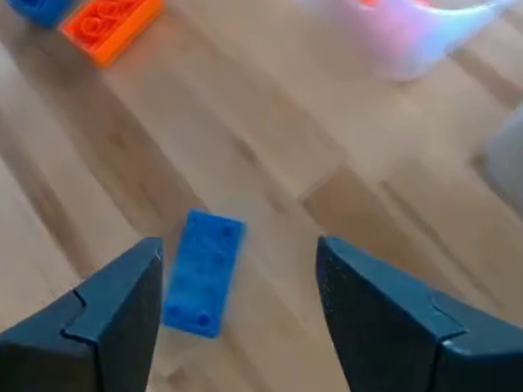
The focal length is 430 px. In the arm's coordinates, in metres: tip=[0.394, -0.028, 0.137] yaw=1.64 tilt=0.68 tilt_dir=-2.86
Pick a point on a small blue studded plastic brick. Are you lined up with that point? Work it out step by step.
Small blue studded plastic brick: pixel (205, 271)
Going straight down, the gripper lands at: (266, 287)
Gap right in the picture ≈ -0.032 m
Gap up in the picture ≈ 0.007 m
Picture right, in the arm's axes = (cos(yaw), sin(yaw)) = (cos(1.64), sin(1.64)) = (-0.069, 0.998)
Picture up, in the arm's axes = (-sin(yaw), cos(yaw)) = (-0.998, -0.069)
Move = gap right · picture right + gap up · picture up = -0.032 · (-0.069, 0.998) + 0.007 · (-0.998, -0.069) = (-0.005, -0.032) m
Target = tip + move = (0.394, -0.028) + (-0.005, -0.032) = (0.389, -0.060) m
Distance to move = √((-0.005)² + (-0.032)²) = 0.032 m
Lined up (within 0.02 m)? 0.032 ≥ 0.02, so no
